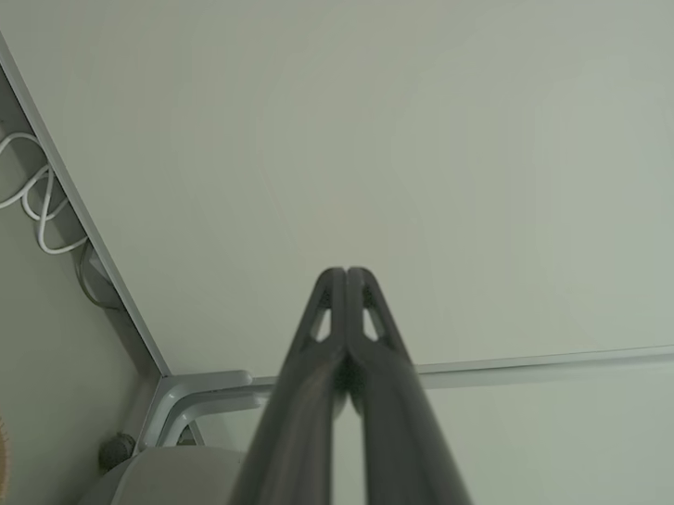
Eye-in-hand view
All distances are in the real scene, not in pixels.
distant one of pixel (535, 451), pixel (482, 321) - Pixel (535, 451).
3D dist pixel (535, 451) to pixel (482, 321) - 448 mm.
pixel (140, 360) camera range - 967 mm.
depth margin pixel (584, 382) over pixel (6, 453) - 469 mm.
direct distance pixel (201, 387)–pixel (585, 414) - 819 mm.
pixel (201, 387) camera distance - 938 mm.
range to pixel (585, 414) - 955 mm.
